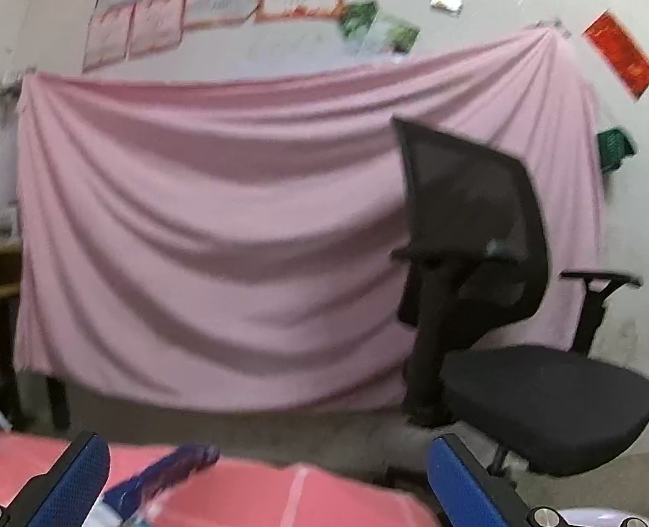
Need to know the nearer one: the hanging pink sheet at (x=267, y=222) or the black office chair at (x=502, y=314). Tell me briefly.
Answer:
The nearer one is the black office chair.
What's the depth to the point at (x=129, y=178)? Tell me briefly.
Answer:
995mm or so.
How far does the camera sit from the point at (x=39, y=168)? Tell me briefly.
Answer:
Depth: 963mm.
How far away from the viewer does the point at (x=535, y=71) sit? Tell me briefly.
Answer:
The camera is 980mm from the point at (x=535, y=71).
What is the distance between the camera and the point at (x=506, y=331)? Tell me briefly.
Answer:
The depth is 977mm.
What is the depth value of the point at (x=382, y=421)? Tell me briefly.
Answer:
1077mm or so.
